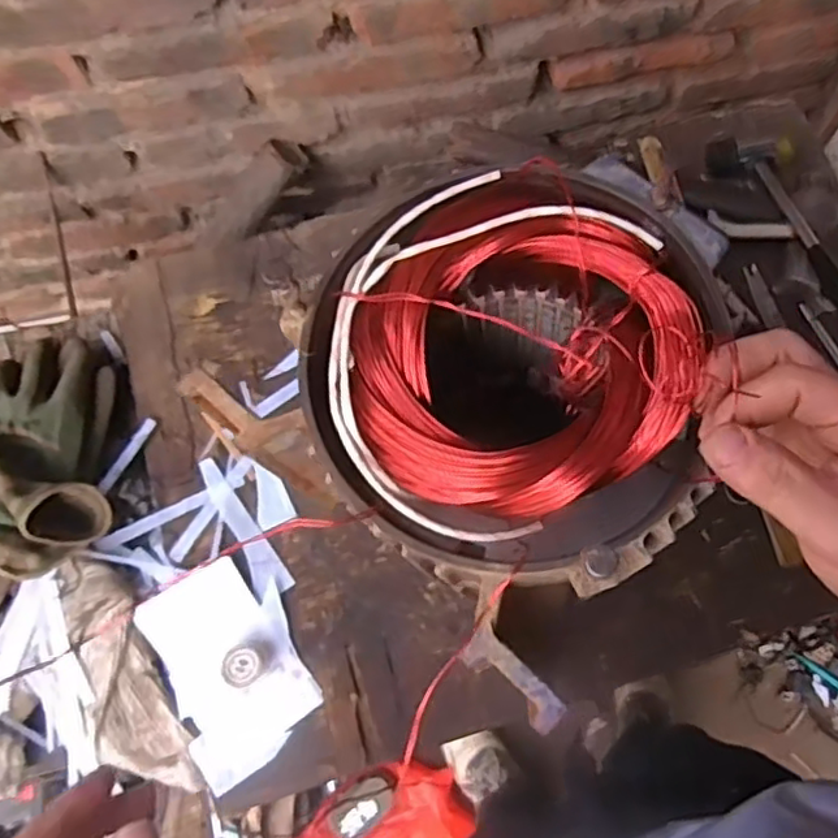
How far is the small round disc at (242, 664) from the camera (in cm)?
58.0
